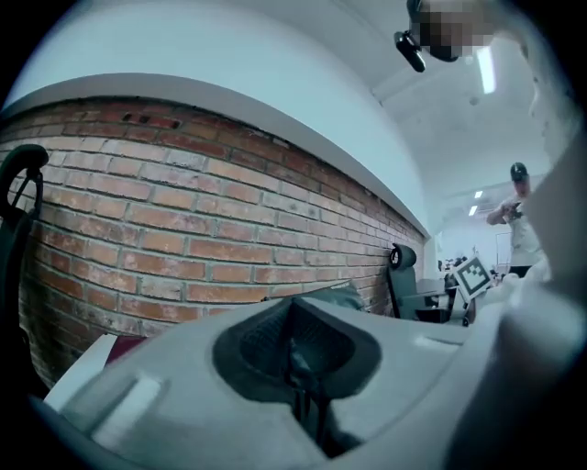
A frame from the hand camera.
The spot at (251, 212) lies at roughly 40.1cm from the camera.
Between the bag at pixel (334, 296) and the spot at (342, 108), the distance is 72.7cm.
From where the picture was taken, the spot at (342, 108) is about 47.4cm away.
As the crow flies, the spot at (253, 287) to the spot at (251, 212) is 22.2cm.
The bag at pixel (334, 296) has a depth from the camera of 26.7cm.
